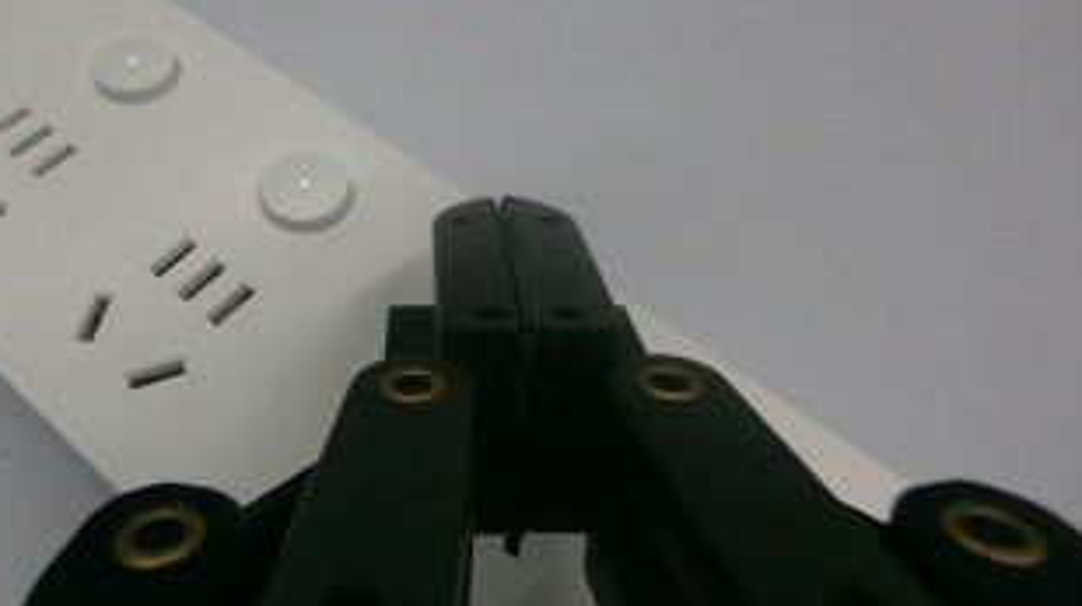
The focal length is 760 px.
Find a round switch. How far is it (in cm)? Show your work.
Position in the image: (138, 68)
Endpoints: (99, 87), (174, 50)
Span in the image = sqrt((174 - 99)^2 + (87 - 50)^2) = 84 px
True span ≈ 1.5 cm
Distance from the camera = focal length * true span / span in the image = 760 * 1.5 / 84 = 13.6 cm
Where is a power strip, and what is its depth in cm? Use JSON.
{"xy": [152, 225], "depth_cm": 11.7}
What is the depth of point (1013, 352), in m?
0.146
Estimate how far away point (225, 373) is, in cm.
10.5
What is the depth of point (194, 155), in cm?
12.5
